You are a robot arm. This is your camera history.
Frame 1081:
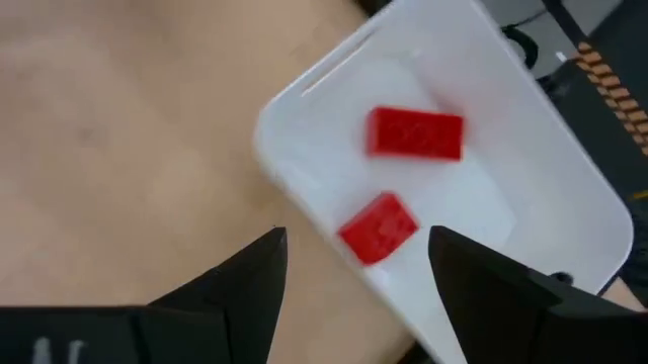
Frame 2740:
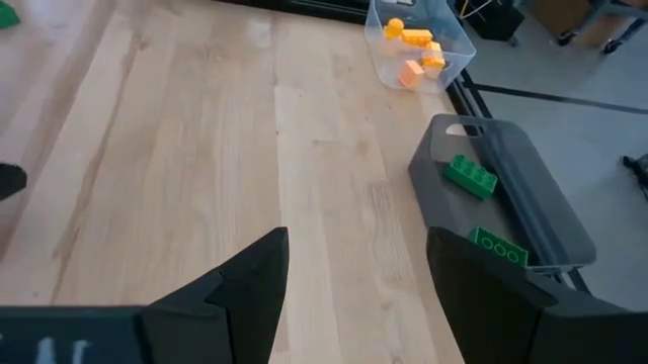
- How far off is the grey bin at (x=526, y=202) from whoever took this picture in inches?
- Roughly 15.9 in from the viewpoint.
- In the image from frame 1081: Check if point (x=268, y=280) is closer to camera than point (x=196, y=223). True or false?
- True
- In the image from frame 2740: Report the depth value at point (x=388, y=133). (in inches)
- 18.4 in or so.
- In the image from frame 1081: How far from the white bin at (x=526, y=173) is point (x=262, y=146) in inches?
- 6.9 in or so.
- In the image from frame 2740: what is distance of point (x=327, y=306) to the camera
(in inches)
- Depth: 12.2 in.
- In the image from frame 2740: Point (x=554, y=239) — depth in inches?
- Around 14.3 in.
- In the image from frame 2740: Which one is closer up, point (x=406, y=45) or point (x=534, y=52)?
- Point (x=406, y=45).
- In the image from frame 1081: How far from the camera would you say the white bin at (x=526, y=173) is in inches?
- 8.4 in or so.
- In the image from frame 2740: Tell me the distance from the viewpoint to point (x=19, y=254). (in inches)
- Looks like 10.7 in.
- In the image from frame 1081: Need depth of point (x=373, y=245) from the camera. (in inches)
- Maybe 8.4 in.
